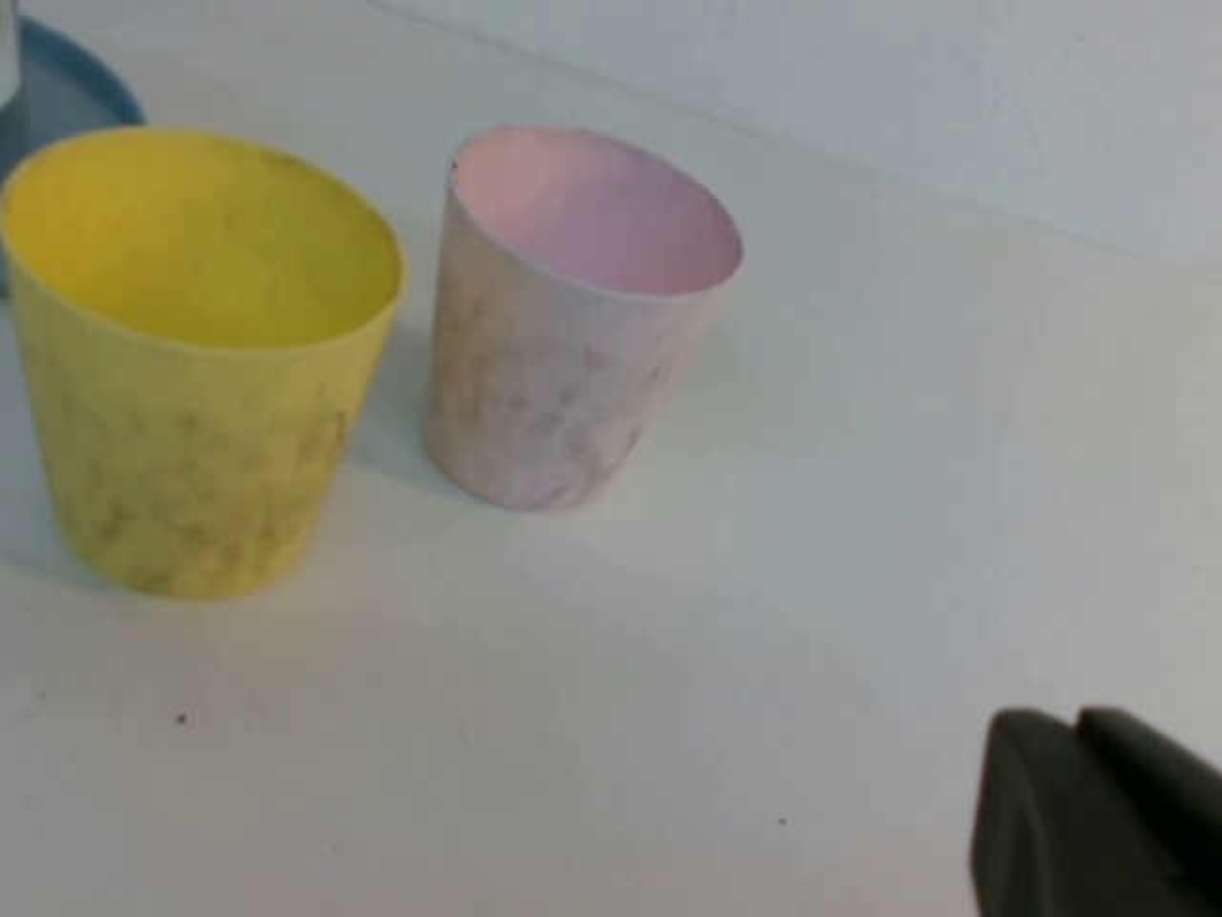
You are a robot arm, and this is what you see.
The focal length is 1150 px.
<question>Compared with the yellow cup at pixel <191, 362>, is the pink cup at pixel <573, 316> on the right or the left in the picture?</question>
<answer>right</answer>
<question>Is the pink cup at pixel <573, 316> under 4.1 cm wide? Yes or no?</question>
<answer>no</answer>
